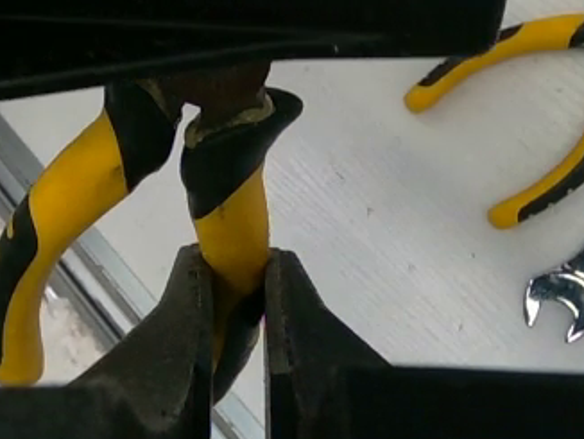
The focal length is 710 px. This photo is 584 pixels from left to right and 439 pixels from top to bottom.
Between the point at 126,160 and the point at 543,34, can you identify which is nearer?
the point at 126,160

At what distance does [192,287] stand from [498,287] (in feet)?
0.729

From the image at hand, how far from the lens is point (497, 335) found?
31.4 cm

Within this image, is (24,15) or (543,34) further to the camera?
(543,34)

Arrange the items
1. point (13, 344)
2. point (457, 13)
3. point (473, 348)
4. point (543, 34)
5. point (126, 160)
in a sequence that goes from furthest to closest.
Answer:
point (473, 348)
point (543, 34)
point (13, 344)
point (126, 160)
point (457, 13)

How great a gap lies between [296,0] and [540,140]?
0.237 m

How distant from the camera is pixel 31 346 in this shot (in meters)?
0.153

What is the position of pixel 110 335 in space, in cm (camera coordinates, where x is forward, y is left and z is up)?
(38.1, 9.8, -6.2)

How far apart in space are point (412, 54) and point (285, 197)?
0.816 ft

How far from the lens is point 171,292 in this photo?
116mm

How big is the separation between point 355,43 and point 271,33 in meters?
0.012

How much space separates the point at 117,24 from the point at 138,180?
3.2 cm

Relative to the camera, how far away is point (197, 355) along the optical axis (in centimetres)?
9.0

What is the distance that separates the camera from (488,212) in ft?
0.990

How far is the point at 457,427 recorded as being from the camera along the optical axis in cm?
3.4

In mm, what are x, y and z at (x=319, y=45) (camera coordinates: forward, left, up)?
(96, -4, 24)

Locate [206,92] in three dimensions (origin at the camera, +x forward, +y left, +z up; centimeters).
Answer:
(10.7, 1.3, 2.0)

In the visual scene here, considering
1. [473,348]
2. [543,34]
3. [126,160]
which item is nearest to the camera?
[126,160]

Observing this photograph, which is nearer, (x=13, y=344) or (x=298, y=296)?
(x=298, y=296)

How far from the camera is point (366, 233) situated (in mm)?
333

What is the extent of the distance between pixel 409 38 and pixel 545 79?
229 mm

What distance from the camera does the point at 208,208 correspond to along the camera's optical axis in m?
0.119

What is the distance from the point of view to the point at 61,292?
0.391 metres
